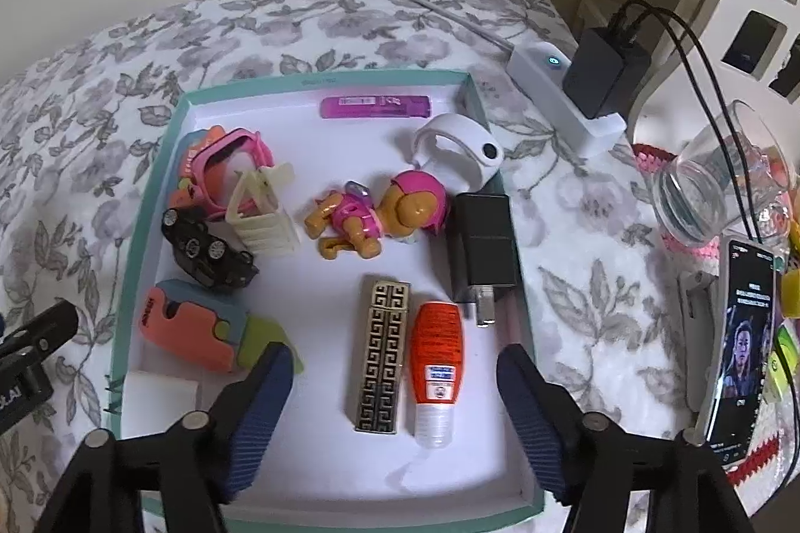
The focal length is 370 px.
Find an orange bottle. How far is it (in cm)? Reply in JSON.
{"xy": [436, 334], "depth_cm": 17.8}
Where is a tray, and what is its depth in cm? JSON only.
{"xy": [330, 482], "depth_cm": 16.4}
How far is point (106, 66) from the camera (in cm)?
32.4
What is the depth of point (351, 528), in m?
0.14
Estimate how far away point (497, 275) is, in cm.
17.5
